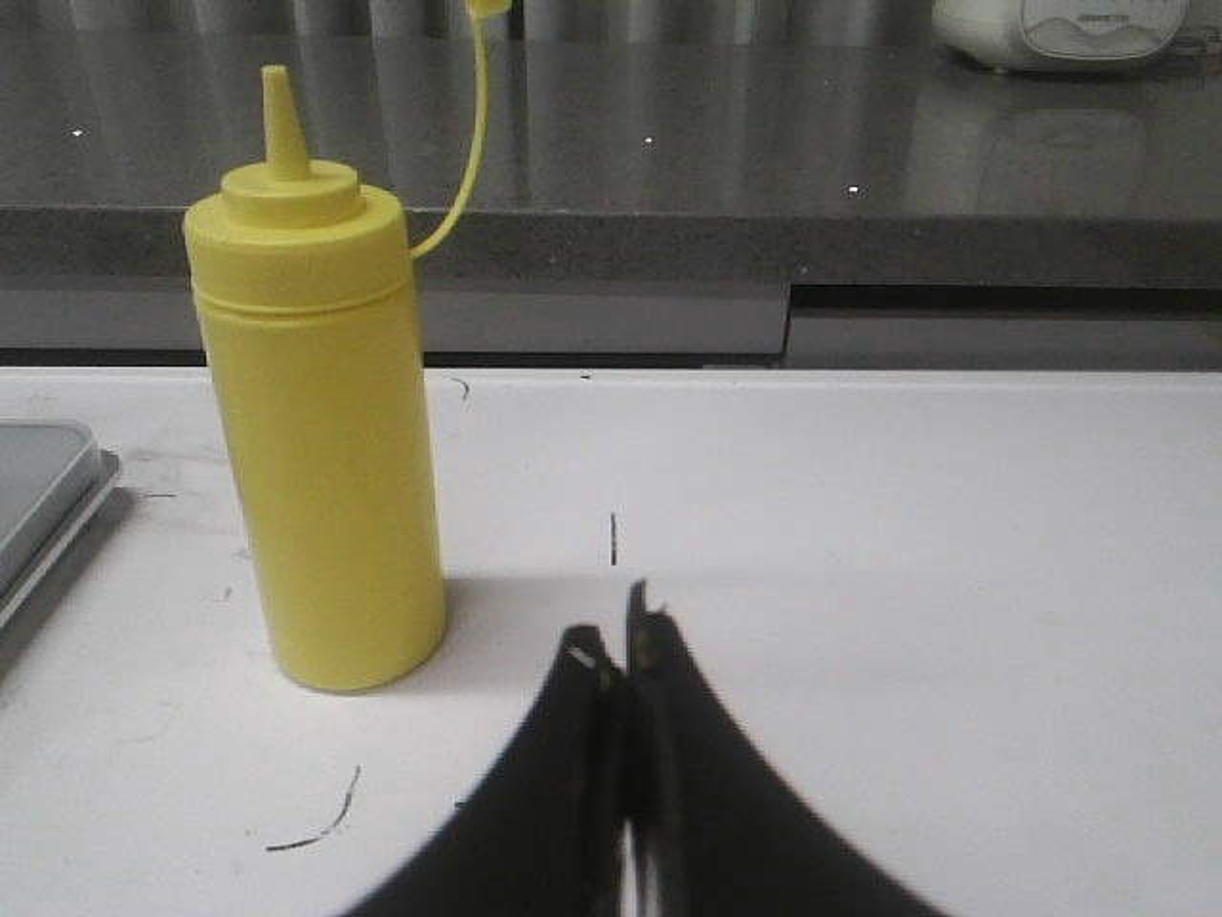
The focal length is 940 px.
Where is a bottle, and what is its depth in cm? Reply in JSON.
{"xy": [302, 281], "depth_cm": 24.0}
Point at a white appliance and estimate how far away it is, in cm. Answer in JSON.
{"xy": [1003, 33], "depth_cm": 83.7}
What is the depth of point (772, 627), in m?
0.36
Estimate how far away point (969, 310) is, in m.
0.54
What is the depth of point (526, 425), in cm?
48.9
